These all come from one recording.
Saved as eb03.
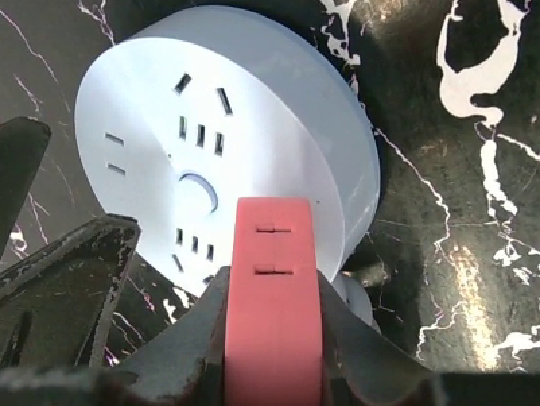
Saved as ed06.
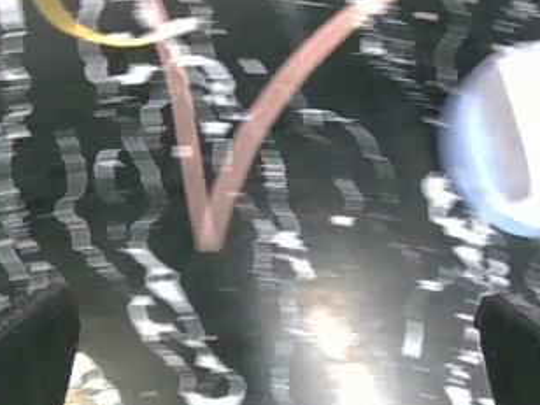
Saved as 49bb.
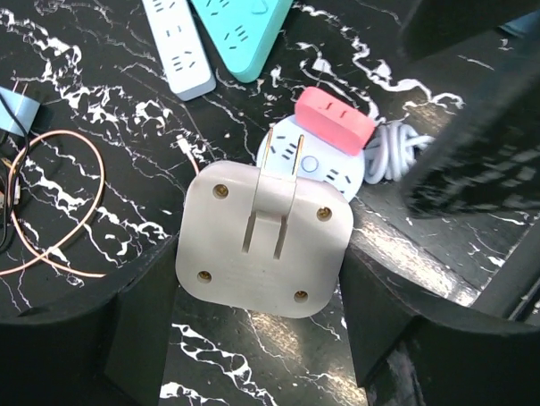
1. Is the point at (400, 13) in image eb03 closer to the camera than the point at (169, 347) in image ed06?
yep
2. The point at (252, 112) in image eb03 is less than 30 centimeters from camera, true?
yep
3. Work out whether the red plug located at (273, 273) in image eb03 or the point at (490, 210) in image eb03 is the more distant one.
point at (490, 210) in image eb03
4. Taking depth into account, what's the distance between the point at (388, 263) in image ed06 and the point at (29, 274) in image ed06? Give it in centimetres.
18.3
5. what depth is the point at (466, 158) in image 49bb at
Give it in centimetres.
7.5
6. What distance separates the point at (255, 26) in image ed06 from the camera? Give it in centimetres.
37.1
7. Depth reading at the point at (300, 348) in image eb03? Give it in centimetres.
8.7
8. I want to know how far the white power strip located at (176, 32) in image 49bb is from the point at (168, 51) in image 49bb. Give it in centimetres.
2.2
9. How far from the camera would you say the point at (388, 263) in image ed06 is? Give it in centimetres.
35.9
